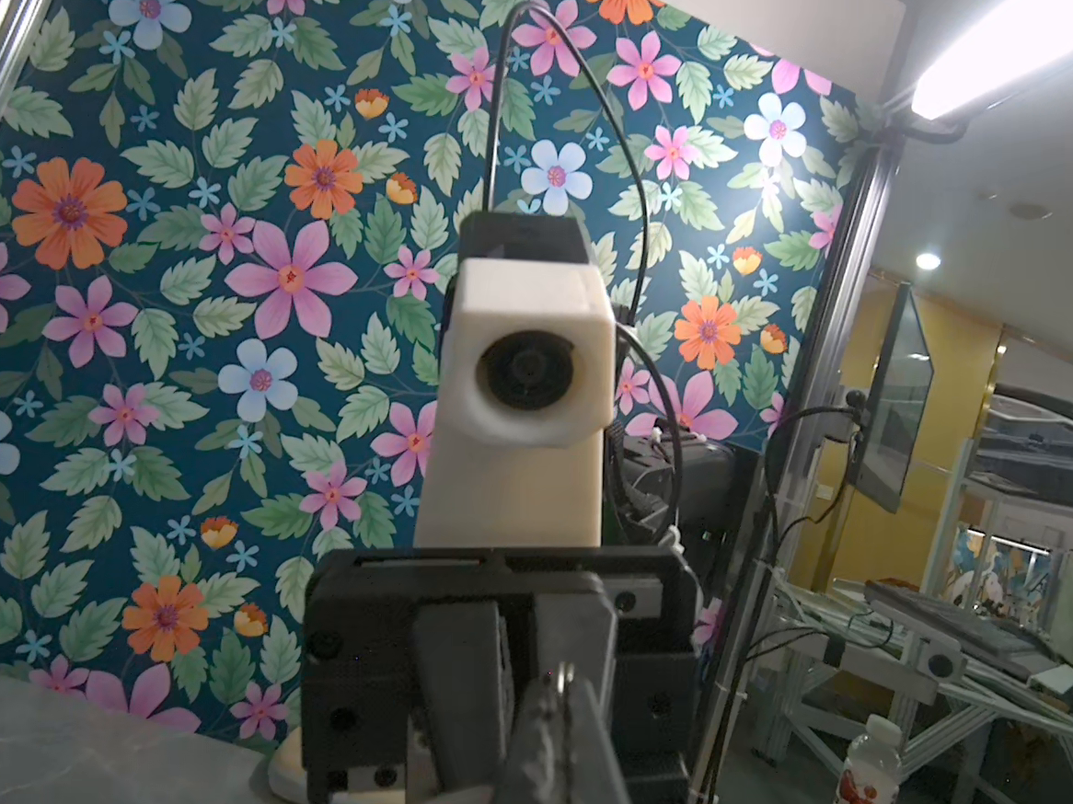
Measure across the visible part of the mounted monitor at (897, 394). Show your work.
Actual span ≈ 20.5 cm
Edges: (870, 498), (918, 315)
Apparent span = sqrt((918 - 870)^2 + (498 - 315)^2) = 189 px
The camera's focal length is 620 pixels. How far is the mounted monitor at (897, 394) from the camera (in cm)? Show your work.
Distance = focal length * actual span / apparent span = 620 * 20.5 / 189 = 67.2 cm
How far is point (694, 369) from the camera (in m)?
0.783
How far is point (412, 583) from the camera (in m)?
0.153
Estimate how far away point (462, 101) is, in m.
0.750
